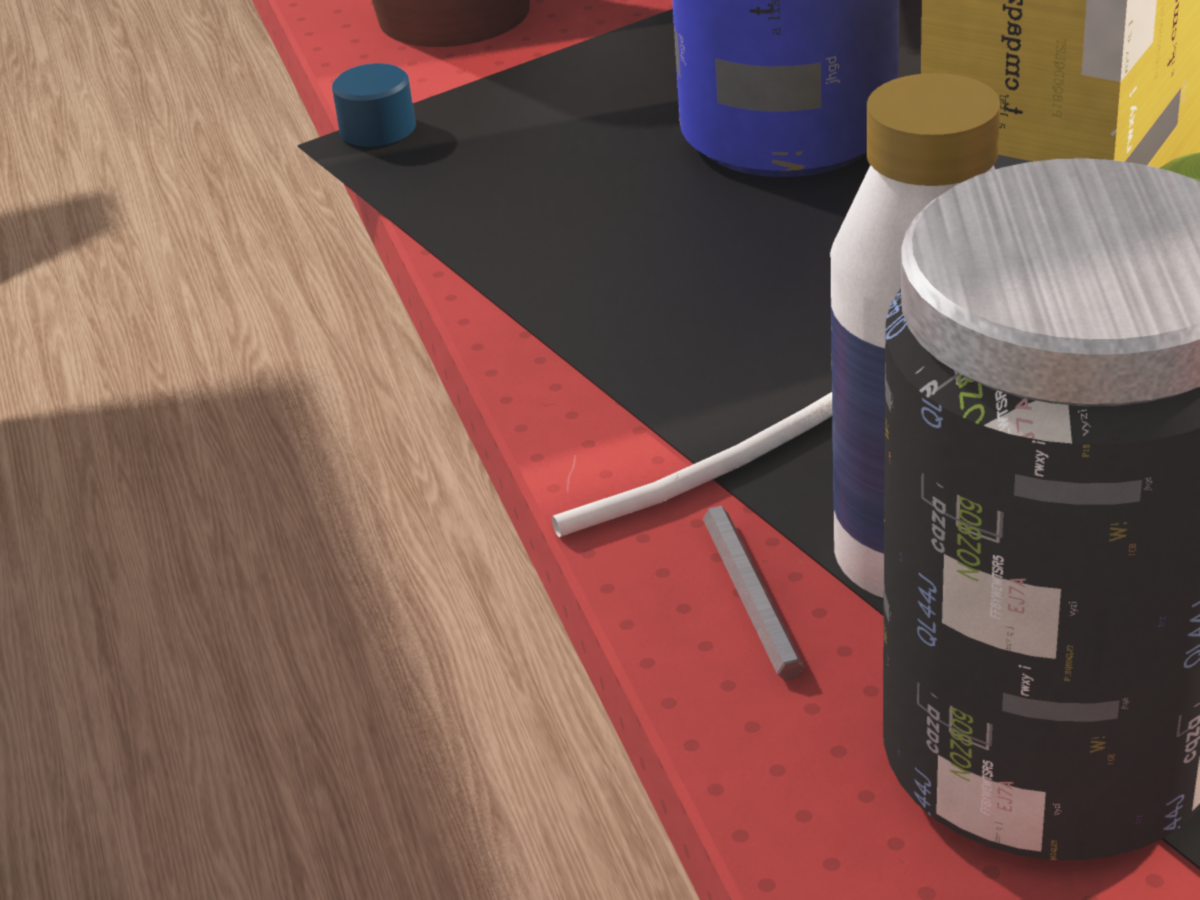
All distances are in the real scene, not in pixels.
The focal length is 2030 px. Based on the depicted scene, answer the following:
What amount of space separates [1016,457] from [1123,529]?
0.085ft

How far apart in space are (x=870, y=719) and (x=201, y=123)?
205.7cm

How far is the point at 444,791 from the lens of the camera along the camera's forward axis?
4.972 ft

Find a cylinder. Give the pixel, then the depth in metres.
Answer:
(373,105), 0.735 metres

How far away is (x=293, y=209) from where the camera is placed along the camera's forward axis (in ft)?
7.35

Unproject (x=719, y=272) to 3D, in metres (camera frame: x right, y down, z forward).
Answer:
(0.039, -0.058, 0.659)

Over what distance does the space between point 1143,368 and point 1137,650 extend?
67mm

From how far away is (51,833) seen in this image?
4.963 feet

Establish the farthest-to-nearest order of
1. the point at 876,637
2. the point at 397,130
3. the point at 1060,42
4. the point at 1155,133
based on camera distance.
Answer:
1. the point at 397,130
2. the point at 1155,133
3. the point at 1060,42
4. the point at 876,637

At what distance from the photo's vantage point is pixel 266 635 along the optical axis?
167.3 cm

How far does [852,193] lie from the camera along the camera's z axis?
2.272 ft

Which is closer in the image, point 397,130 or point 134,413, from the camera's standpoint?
point 397,130

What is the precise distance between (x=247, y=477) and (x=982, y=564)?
150.0cm

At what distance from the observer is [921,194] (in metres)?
0.46

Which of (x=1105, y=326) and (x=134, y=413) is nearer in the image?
(x=1105, y=326)

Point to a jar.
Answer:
[1046, 509]

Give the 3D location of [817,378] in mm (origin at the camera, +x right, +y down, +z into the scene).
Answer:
(65, -21, 607)

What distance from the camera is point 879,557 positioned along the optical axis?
1.702 feet

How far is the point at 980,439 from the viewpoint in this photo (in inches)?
15.18
